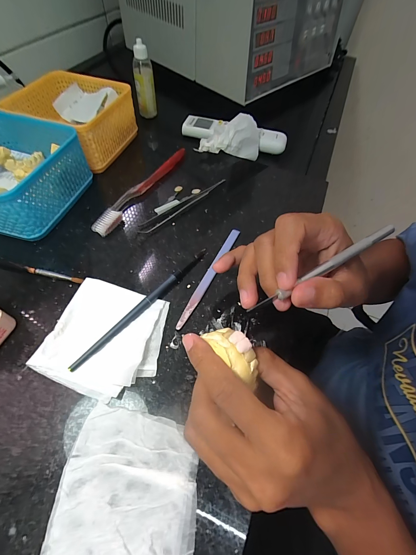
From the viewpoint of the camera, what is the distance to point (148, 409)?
19.8 centimetres

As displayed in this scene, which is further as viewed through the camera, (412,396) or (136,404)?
(412,396)

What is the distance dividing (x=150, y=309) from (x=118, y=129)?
0.898 feet

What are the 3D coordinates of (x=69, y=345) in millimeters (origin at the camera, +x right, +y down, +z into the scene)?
(-116, 57, 212)

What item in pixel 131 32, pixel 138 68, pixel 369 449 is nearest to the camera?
pixel 369 449

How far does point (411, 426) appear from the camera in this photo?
0.253m

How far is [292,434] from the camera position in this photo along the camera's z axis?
0.133 meters

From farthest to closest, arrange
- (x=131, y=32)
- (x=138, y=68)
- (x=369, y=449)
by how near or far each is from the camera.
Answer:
(x=131, y=32), (x=138, y=68), (x=369, y=449)

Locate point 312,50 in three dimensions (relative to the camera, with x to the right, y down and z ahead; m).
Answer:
(0.217, -0.474, 0.527)

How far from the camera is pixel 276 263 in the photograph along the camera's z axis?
0.165 m

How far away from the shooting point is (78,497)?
16.7 cm

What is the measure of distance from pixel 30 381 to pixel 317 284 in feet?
0.759

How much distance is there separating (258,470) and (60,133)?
383 mm

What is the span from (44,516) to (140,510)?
6.1cm

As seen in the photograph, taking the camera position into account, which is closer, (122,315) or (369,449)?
(122,315)

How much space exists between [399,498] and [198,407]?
0.861 feet

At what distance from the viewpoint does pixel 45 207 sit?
274 mm

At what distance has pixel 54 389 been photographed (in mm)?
202

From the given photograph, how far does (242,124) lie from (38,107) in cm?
29.9

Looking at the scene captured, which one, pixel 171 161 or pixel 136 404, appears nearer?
pixel 136 404

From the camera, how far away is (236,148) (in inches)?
15.25

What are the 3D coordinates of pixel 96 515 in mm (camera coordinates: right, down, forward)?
(-72, 153, 163)

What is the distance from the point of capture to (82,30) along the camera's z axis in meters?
0.574
